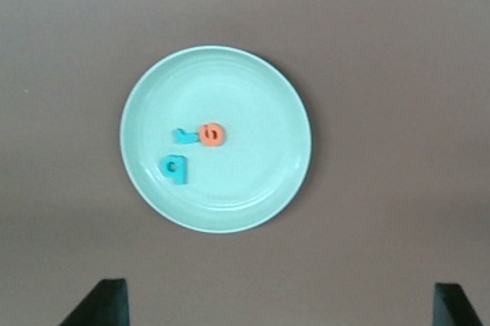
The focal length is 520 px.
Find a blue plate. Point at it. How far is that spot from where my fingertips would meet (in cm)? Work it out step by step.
Where the fingertips would meet: pixel (286, 294), depth ≈ 16.4 cm
Blue plate: pixel (234, 184), depth ≈ 56.5 cm
Ahead = object depth − fingertip depth = 56.5 − 16.4 = 40.1 cm
Right of the fingertips ≈ -8.2 cm
Down from the fingertips ≈ 2.6 cm
Straight-line distance = √(ahead² + right² + down²) = √(40.1² + (-8.2)² + 2.6²) = 41.0 cm
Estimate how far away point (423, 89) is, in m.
0.547
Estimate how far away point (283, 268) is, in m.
0.582
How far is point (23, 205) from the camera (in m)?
0.582
